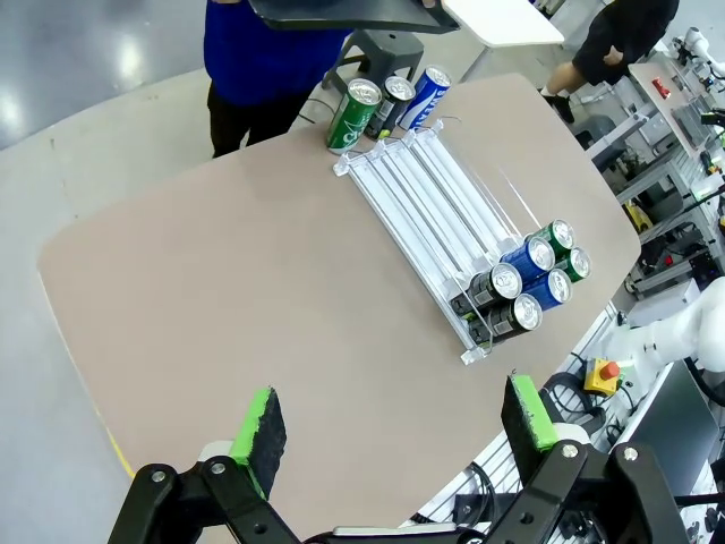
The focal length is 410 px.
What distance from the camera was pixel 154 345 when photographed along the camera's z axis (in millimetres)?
471

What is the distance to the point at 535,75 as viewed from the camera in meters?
2.804

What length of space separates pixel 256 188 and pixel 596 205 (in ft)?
2.638

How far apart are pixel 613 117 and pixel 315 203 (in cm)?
367.8

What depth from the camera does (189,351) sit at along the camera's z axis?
19.08 inches

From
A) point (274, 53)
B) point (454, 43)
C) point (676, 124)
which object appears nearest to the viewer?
point (274, 53)

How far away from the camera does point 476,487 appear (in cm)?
70.5

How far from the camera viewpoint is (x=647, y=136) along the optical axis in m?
2.977

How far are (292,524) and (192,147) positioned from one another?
151.3 centimetres

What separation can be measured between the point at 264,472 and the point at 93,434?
53.26 inches

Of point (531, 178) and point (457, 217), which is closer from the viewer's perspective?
point (457, 217)

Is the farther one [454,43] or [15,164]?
[454,43]

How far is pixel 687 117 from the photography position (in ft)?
5.147

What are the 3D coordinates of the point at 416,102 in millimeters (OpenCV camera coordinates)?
(95, -307, 672)

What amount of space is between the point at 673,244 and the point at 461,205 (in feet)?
8.279

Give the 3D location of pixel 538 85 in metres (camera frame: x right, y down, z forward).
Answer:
(1.377, -1.493, 2.754)

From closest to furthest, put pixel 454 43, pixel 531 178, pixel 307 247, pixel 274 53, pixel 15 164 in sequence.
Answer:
pixel 307 247
pixel 274 53
pixel 531 178
pixel 15 164
pixel 454 43

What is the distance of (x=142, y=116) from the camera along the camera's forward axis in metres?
1.503

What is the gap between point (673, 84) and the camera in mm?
1805

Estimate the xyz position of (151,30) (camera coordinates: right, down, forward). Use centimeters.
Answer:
(-110.0, -129.0, 166.5)

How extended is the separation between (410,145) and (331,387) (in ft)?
1.465

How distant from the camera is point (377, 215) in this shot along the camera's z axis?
64.9 centimetres

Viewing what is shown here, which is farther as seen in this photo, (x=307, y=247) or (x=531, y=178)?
(x=531, y=178)
